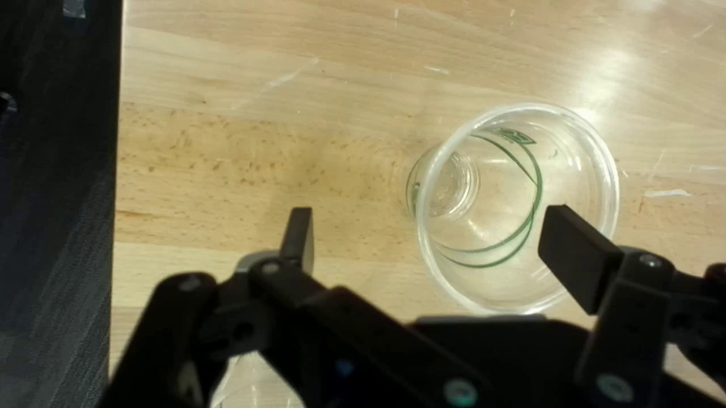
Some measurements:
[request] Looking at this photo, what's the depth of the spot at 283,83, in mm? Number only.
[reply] 260
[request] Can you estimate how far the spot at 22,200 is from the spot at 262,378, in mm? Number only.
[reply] 1103
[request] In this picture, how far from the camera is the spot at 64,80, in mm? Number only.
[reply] 1012
